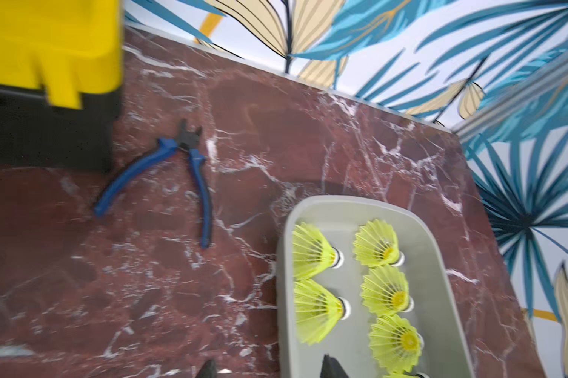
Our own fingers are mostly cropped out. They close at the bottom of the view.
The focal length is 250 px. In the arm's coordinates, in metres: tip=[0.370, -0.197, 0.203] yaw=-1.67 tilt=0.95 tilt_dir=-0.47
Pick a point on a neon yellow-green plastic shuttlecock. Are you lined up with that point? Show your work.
Neon yellow-green plastic shuttlecock: at (316, 256)
Going straight down, the gripper lands at: (183, 350)
Offset right in the image ≈ 0.126 m
Offset up in the image ≈ 0.090 m
Image right, in the arm's axes = (cos(yaw), sin(yaw)) = (cos(-1.67), sin(-1.67)) = (-0.099, -0.995)
Image up, in the arm's axes = (-sin(yaw), cos(yaw)) = (0.995, -0.099)
Move = offset right × image right + offset up × image up = 0.126 × (-0.099, -0.995) + 0.090 × (0.995, -0.099) = (0.077, -0.134) m
Goal = tip + move = (0.370, -0.197) + (0.077, -0.134) = (0.447, -0.331) m
Length of the move = √(0.077² + (-0.134)²) = 0.155 m
Lined up (within 0.02 m)? 0.155 ≥ 0.02, so no
